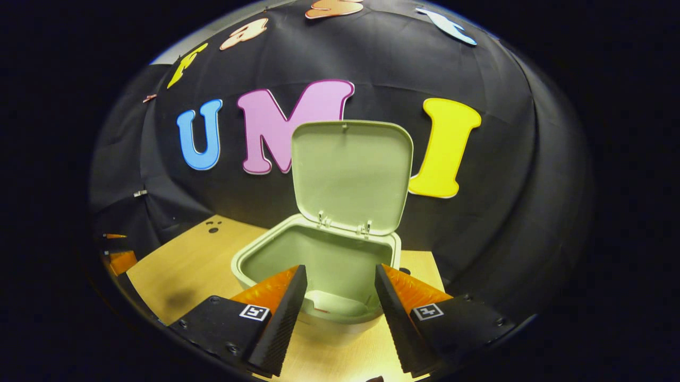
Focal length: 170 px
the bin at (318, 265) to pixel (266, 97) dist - 52.0 cm
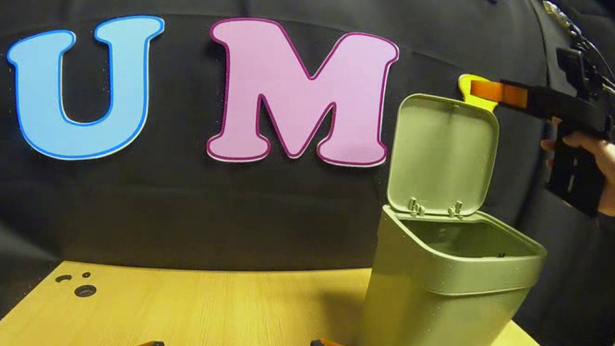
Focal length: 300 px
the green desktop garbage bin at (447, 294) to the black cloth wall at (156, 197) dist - 50.6 cm
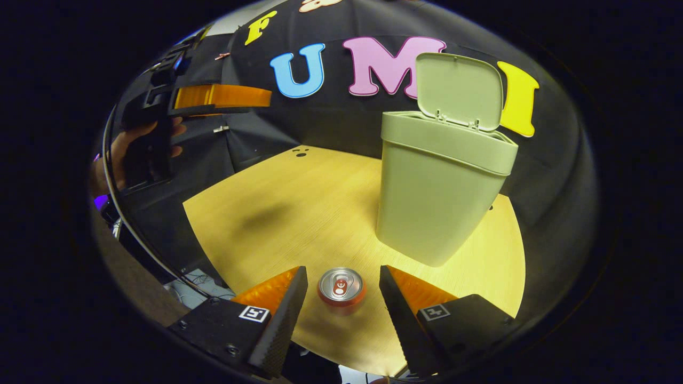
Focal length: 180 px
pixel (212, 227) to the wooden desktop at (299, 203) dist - 28.8 cm
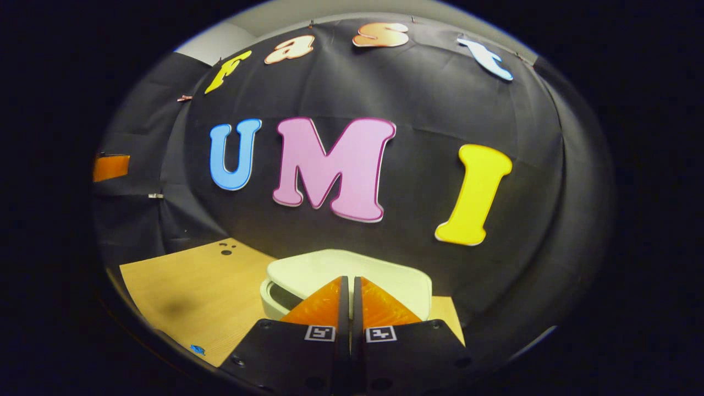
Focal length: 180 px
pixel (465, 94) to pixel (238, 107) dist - 75.1 cm
